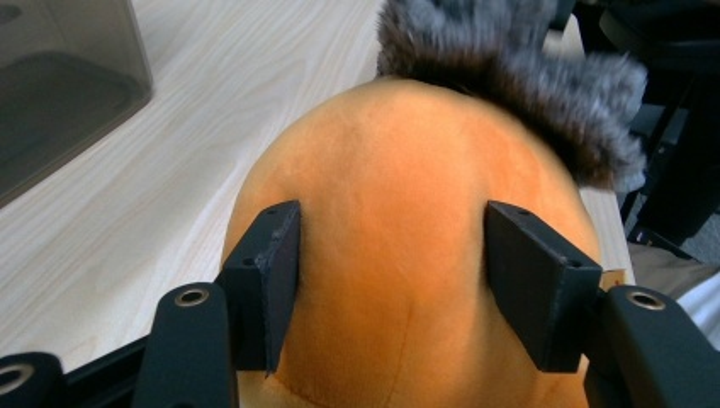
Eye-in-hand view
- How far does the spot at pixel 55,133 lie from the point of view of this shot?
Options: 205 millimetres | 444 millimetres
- 205 millimetres
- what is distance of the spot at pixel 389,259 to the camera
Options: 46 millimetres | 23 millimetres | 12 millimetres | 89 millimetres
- 89 millimetres
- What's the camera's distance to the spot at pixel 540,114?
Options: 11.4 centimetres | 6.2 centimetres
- 11.4 centimetres
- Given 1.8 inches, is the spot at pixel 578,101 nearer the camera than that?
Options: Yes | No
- No
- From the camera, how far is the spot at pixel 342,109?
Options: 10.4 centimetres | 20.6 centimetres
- 10.4 centimetres
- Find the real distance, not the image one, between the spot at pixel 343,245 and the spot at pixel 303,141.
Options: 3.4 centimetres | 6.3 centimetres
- 3.4 centimetres
